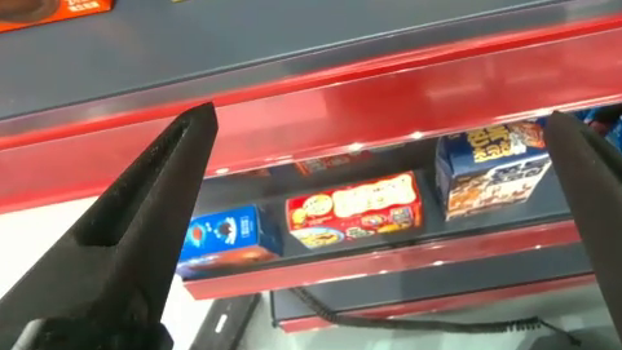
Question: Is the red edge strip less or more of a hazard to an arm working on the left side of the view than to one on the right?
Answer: Less.

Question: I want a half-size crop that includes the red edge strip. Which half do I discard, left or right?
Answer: Left.

